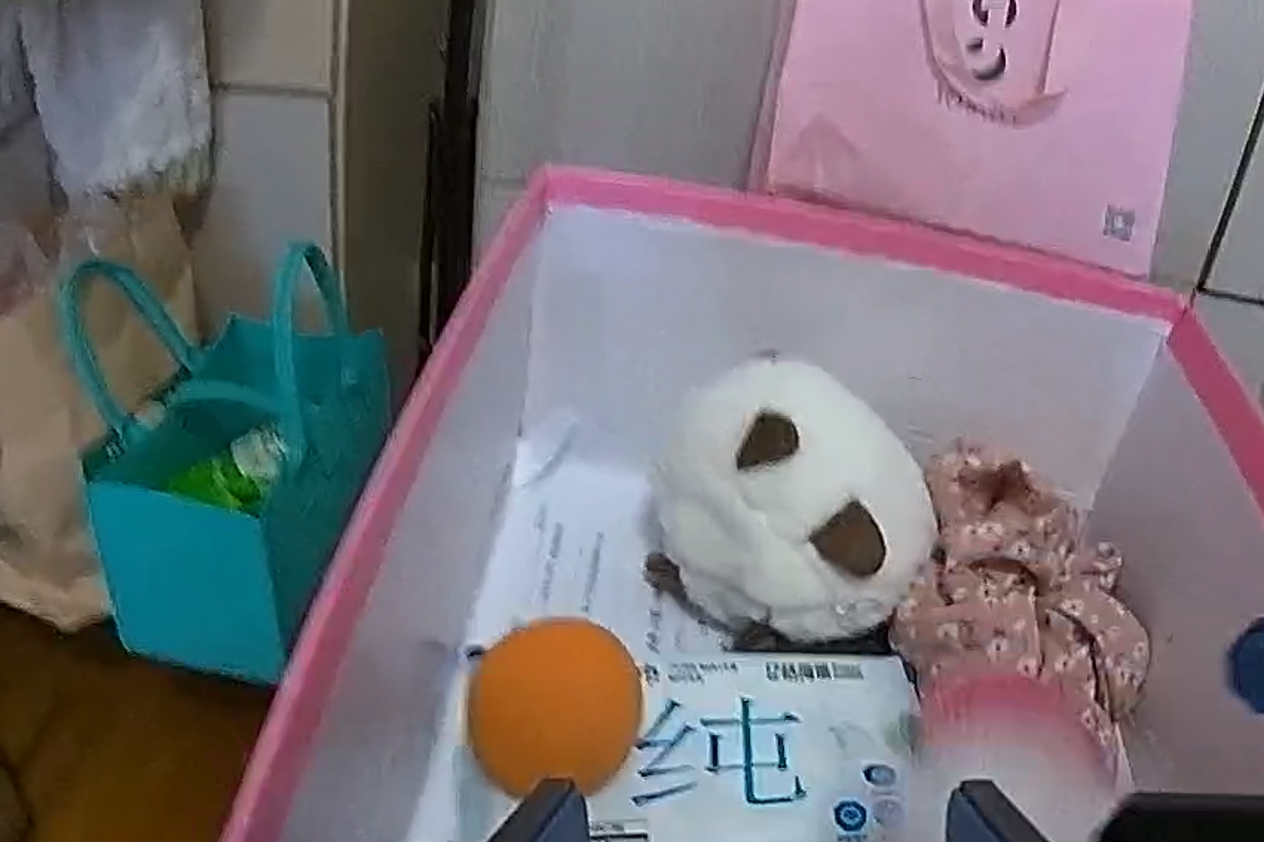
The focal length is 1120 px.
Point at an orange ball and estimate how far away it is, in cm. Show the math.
Location: (554, 707)
Edges: (463, 712), (647, 701)
Apparent size = √((647 - 463)² + (712 - 701)²) = 184 px
Real size ≈ 4.2 cm
Depth = focal length × real size / apparent size = 1120 × 4.2 / 184 = 25.6 cm
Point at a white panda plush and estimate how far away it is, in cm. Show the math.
Location: (789, 507)
Edges: (785, 649), (804, 361)
Apparent size = √((804 - 785)² + (649 - 361)²) = 289 px
Real size ≈ 8.0 cm
Depth = focal length × real size / apparent size = 1120 × 8.0 / 289 = 31.0 cm
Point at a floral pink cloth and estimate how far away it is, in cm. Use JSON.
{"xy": [1019, 581], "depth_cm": 30.9}
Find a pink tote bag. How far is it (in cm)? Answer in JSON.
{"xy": [975, 76], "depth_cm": 78.1}
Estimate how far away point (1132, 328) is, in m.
0.33
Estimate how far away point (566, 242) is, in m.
0.32
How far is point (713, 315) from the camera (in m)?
0.33
